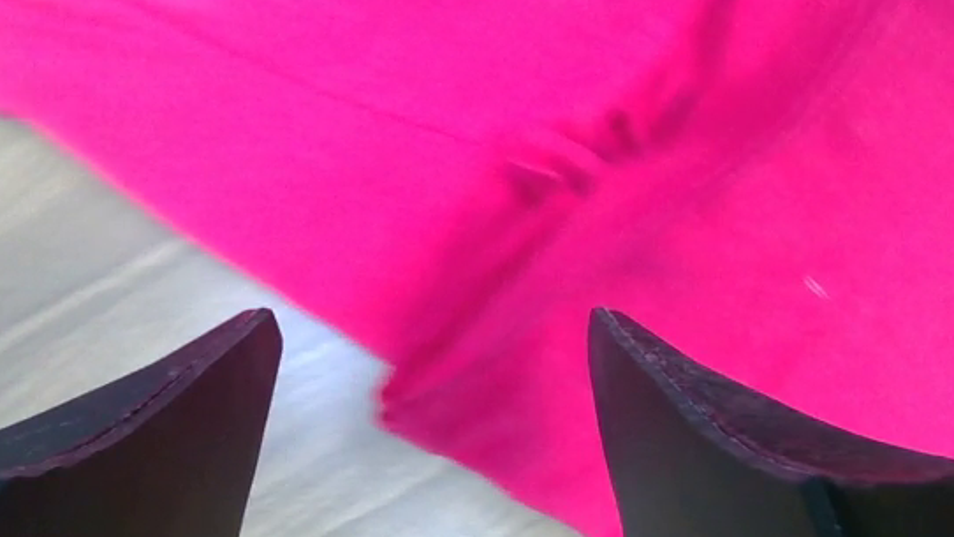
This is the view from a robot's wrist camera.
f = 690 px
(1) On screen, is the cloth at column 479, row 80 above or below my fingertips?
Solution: above
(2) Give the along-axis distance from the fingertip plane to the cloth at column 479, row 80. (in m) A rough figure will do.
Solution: 0.10 meters
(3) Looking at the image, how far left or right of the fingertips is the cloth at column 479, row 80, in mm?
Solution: right: 13 millimeters
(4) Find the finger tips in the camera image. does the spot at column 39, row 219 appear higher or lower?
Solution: higher
